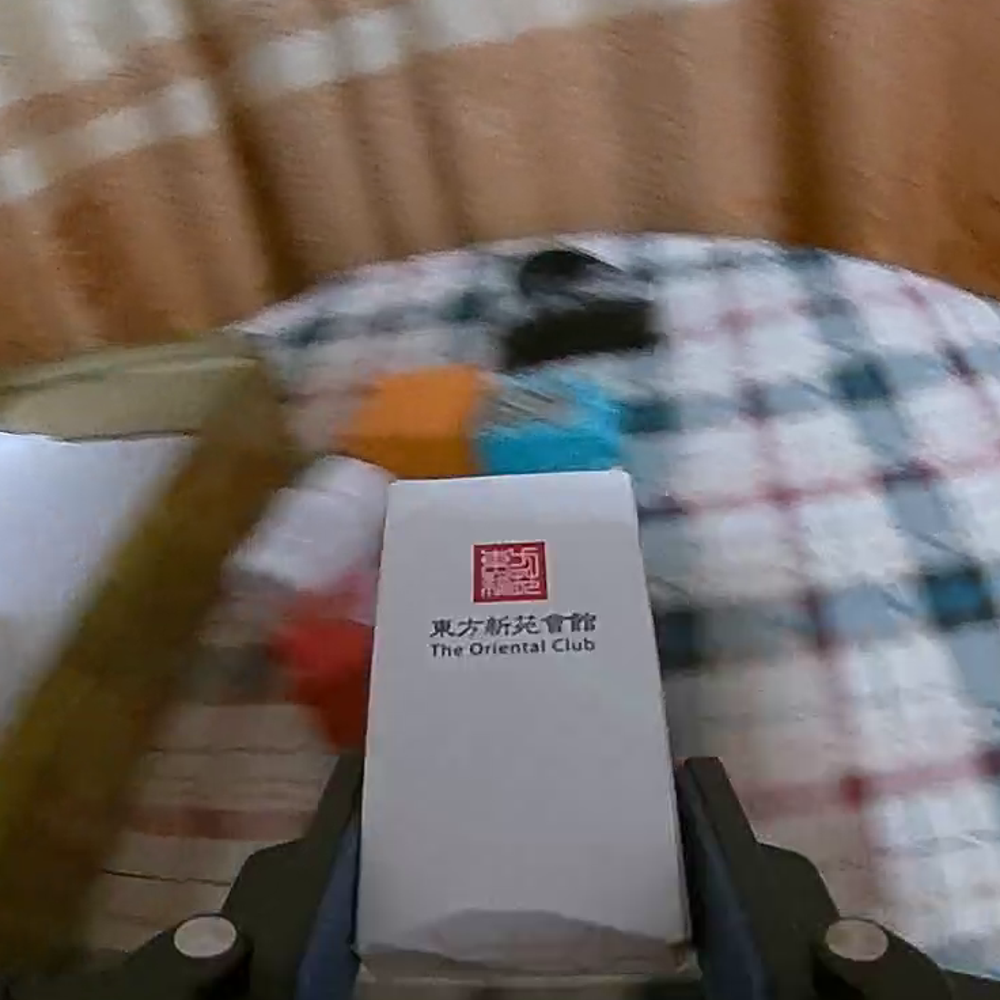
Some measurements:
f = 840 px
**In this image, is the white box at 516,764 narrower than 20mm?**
Nope

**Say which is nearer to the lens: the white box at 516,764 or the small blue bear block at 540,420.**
The white box

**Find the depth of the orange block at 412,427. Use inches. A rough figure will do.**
Around 10in

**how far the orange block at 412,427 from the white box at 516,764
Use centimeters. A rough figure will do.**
Around 17cm

